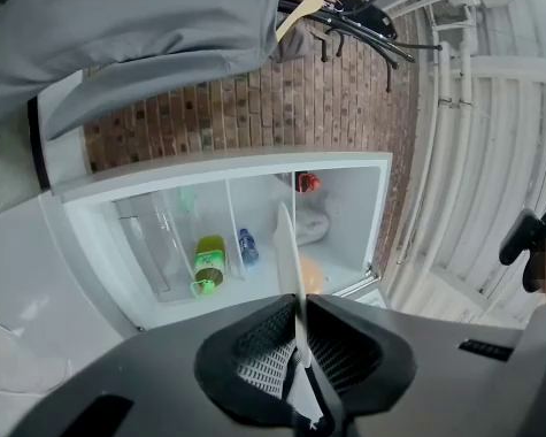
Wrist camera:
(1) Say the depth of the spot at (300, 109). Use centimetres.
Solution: 79.9 cm
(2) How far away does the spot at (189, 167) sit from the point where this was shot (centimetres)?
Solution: 30.3 cm
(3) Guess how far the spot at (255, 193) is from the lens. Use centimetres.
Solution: 80.8 cm
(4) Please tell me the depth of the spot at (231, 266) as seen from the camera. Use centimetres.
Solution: 72.0 cm
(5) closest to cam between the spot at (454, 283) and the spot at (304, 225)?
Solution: The spot at (304, 225)
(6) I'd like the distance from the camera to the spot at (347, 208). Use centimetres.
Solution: 60.5 cm
